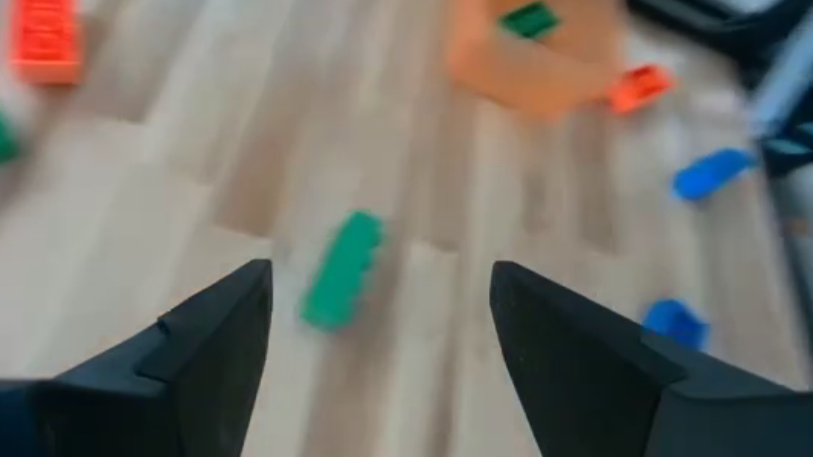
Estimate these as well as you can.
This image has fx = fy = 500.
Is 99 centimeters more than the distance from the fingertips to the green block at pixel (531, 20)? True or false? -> true
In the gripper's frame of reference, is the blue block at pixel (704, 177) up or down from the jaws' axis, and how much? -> down: 7.2 centimeters
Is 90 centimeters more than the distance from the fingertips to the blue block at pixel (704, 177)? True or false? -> true
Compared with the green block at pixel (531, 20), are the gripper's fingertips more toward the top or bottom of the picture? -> bottom
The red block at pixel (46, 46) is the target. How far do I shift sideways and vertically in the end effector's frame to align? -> left: 18.2 centimeters, up: 4.1 centimeters
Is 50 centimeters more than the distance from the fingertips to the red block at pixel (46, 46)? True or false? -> true
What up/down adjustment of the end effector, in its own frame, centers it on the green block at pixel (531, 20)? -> up: 5.5 centimeters
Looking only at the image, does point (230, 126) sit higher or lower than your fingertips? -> higher
